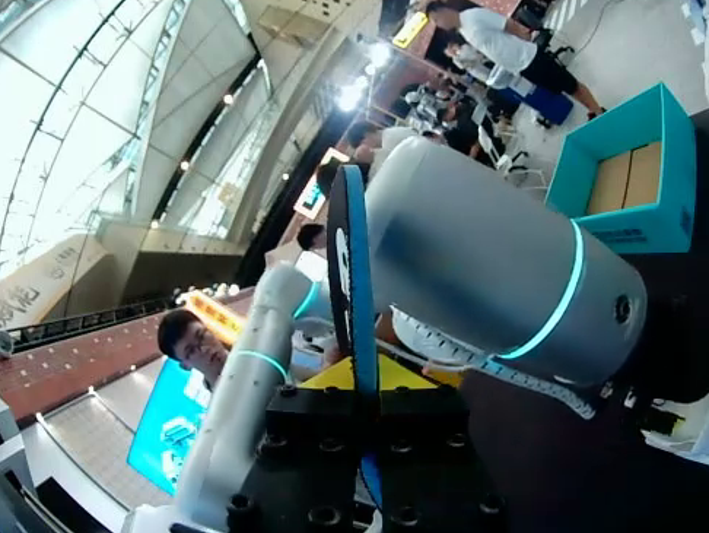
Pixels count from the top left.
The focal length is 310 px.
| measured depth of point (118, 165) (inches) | 143.8 |
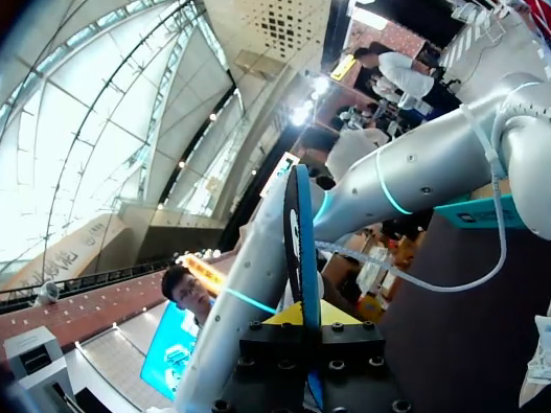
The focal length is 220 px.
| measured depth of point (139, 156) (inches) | 169.9 |
